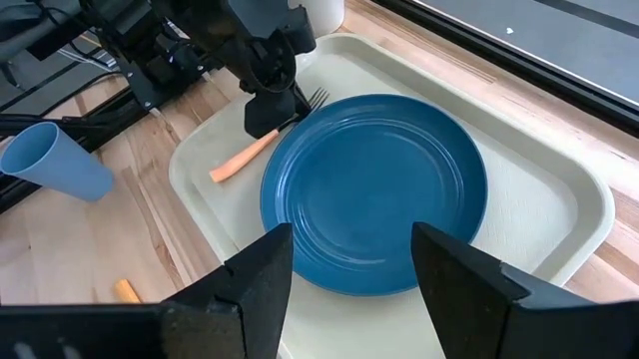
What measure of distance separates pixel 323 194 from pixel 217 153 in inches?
7.35

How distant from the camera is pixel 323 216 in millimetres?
375

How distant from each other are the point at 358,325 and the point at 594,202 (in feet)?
0.856

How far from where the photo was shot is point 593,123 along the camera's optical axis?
1.200 ft

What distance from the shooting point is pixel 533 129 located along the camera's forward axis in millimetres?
379

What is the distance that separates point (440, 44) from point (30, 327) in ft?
1.756

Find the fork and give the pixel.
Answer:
(262, 143)

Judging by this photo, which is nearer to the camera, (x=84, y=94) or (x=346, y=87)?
(x=346, y=87)

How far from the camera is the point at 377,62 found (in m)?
0.477

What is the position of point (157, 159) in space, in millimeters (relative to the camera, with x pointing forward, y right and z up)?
(498, -261, 33)

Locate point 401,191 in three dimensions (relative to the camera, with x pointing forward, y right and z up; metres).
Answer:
(0.367, 0.087, -0.013)

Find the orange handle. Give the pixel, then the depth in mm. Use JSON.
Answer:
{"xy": [240, 159], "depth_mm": 444}

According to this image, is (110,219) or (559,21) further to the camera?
(559,21)

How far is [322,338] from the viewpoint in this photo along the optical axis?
32.1cm

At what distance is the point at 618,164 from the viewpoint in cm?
33.8

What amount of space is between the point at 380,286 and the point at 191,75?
465mm

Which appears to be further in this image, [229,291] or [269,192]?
[269,192]

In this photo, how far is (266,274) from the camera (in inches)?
2.78

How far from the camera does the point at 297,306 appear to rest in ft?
1.119
